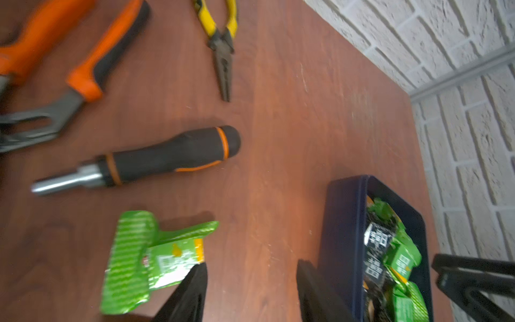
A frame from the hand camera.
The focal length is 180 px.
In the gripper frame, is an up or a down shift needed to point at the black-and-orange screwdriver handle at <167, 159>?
The gripper should go up.
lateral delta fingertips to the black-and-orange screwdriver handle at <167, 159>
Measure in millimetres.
71 mm left or so.
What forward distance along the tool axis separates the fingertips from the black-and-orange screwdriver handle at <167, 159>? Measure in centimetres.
Around 7.3 cm to go.
